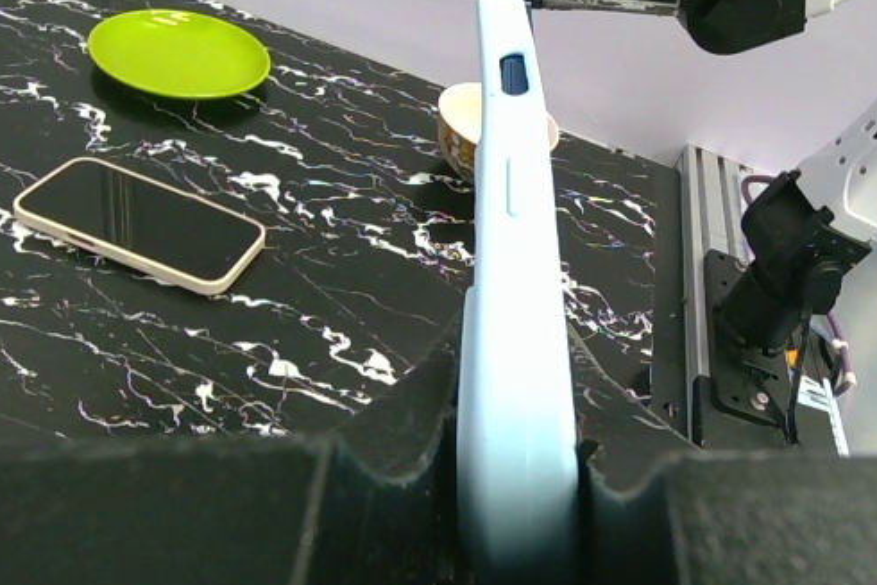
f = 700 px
Question: Roughly how long would you say the phone seen at (93, 204) is?
Answer: 155 millimetres

